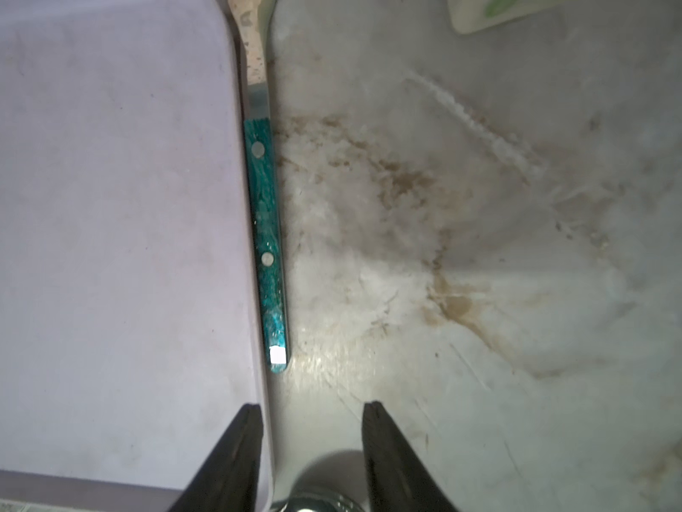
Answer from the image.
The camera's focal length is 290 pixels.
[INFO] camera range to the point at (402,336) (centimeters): 14.8
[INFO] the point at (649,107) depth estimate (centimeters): 12.3
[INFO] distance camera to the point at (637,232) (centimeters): 13.3
